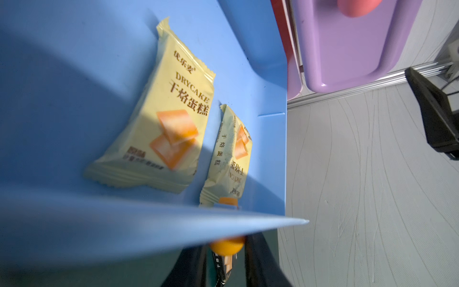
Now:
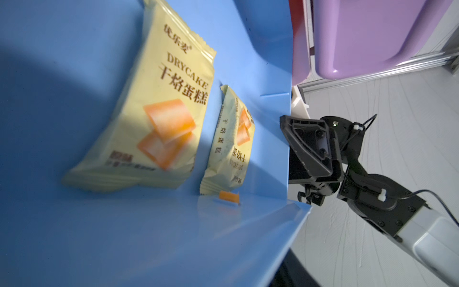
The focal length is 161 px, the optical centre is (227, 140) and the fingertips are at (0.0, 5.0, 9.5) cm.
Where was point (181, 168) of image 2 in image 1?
[185, 171]
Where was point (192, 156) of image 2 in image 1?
[195, 161]
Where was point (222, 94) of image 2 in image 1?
[222, 112]
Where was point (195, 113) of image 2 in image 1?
[198, 123]
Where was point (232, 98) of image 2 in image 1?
[230, 116]
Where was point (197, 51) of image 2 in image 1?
[199, 72]
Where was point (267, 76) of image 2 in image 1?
[264, 97]
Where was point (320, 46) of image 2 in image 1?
[307, 62]
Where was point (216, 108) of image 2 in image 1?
[216, 124]
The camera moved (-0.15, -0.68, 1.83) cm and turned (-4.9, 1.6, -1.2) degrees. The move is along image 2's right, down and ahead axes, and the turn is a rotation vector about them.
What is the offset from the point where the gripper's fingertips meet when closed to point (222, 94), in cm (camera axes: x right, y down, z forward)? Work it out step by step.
Match in image 1: (222, 112)
Lens distortion: small
Corrected for the turn = (222, 112) rotated by (4.9, -1.6, 1.2) degrees = (218, 97)
Shift in x = 218 − 222 = -4 px, too small to triangulate
Depth ≈ 13.3 cm
Right of the camera ≈ -0.4 cm
Down from the camera ≈ -3.6 cm
Offset = (right, down, depth) − fingertips = (-0.4, -3.6, 13.3) − (0.0, 5.0, 9.5) = (-0.4, -8.6, 3.8) cm
Between the fingers? no
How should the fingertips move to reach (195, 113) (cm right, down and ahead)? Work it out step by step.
Match in image 1: (198, 123)
Lens distortion: small
Corrected for the turn = (198, 123) rotated by (4.9, -1.6, 1.2) degrees = (193, 108)
Shift in y = 108 − 113 = -5 px, too small to triangulate
Depth ≈ 9.1 cm
Right of the camera = (x − centre x) × depth ÷ focal length = (195 − 227) × 9.1 ÷ 161 = -1.8 cm
Down from the camera = (y − centre y) × depth ÷ focal length = (113 − 140) × 9.1 ÷ 161 = -1.5 cm
Offset = (right, down, depth) − fingertips = (-1.8, -1.5, 9.1) − (0.0, 5.0, 9.5) = (-1.8, -6.5, -0.4) cm
Between the fingers? no
